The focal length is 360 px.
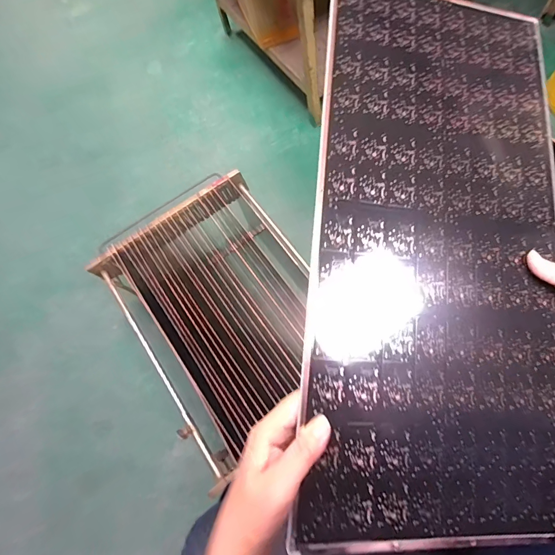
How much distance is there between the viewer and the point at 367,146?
323 millimetres

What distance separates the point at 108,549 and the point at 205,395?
1.686 feet

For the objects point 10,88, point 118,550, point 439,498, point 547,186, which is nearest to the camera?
point 439,498

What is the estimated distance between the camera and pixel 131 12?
58.95 inches

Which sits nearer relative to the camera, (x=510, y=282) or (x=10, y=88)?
(x=510, y=282)

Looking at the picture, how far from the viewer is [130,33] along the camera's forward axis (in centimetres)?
145.1

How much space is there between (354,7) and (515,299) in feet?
1.098

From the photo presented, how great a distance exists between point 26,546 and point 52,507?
0.083 m

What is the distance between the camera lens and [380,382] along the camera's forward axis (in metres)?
0.298

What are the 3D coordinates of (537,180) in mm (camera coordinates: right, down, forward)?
(265, -100, 324)

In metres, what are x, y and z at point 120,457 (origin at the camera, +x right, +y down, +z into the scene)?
(-0.364, 0.429, 1.006)

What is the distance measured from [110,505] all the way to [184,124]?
1.083 m

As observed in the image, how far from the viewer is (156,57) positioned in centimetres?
137.4

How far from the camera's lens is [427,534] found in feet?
0.945

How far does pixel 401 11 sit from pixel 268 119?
85.3 centimetres

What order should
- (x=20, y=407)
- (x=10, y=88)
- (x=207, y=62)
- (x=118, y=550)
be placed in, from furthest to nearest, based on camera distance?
(x=10, y=88)
(x=207, y=62)
(x=20, y=407)
(x=118, y=550)

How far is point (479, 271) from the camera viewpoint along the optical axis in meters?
0.310

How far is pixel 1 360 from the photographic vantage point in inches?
45.24

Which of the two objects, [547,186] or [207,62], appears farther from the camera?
[207,62]

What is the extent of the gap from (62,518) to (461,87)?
118.2 centimetres

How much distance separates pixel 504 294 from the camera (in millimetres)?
308

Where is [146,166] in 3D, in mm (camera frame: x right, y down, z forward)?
(-409, -368, 1245)

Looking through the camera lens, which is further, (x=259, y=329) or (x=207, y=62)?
(x=207, y=62)
